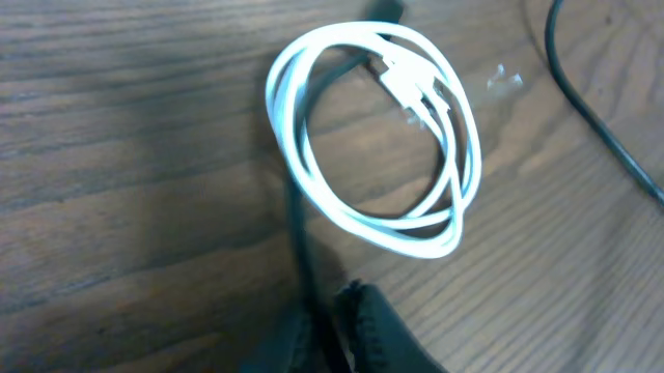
What depth would a depth sensor at the camera report for the point at [628, 351] in millimetres? -> 137
What depth would a depth sensor at the camera report for the point at [192, 331] in millimetres? -> 89
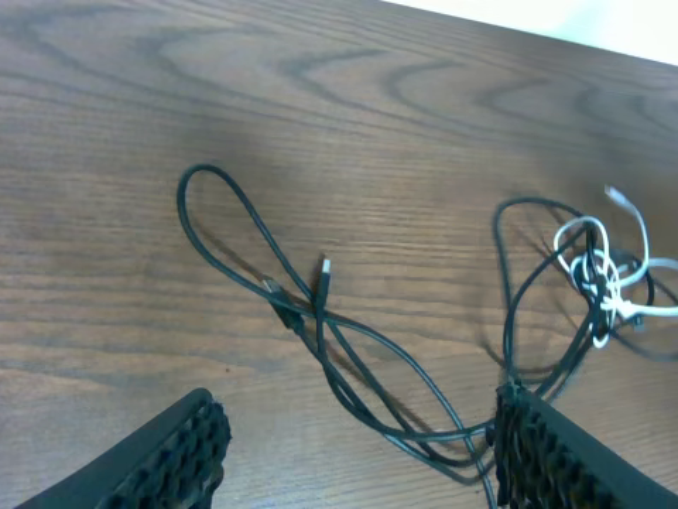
What depth would a depth sensor at the camera report for the point at [603, 195] in millimetres? -> 466
What depth would a depth sensor at the camera report for the point at [130, 297] in millimetres? -> 299
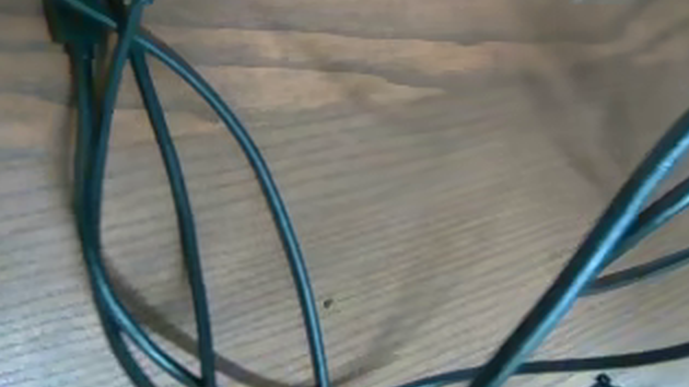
What depth would a depth sensor at the camera report for the point at [292, 370] in millimetres? -> 264
What depth would a depth sensor at the camera report for the point at [501, 197] in millimetres? -> 329
